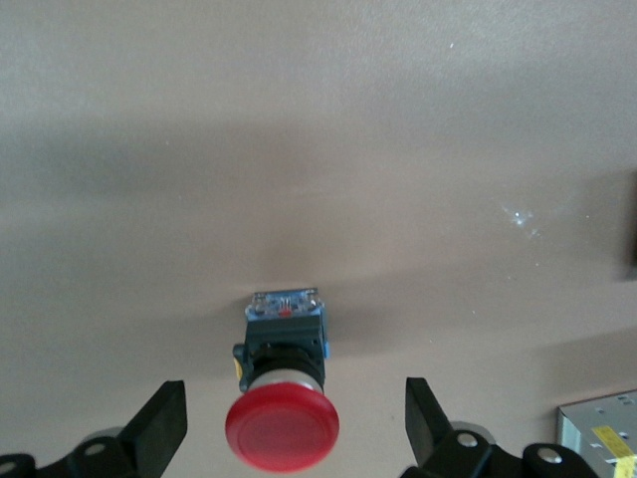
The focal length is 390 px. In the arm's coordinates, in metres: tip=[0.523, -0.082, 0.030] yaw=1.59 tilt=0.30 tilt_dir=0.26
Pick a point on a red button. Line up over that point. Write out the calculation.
Red button: pixel (283, 426)
Going straight down, the gripper lands at: (297, 389)
Error right in the picture ≈ -0.005 m
Error up in the picture ≈ 0.016 m (measured parallel to the ground, though from here the point appears below the landing spot)
Picture right, in the arm's axes = (cos(yaw), sin(yaw)) = (cos(1.59), sin(1.59)) = (-0.019, 1.000)
Picture up, in the arm's axes = (-sin(yaw), cos(yaw)) = (-1.000, -0.019)
Move = error right * picture right + error up * picture up = -0.005 * (-0.019, 1.000) + 0.016 * (-1.000, -0.019) = (-0.016, -0.005) m
Target = tip + move = (0.523, -0.082) + (-0.016, -0.005) = (0.507, -0.087) m
Distance to move = sqrt((-0.016)^2 + (-0.005)^2) = 0.017 m
Lined up before moving (within 0.02 m)? 0.017 < 0.02, so yes
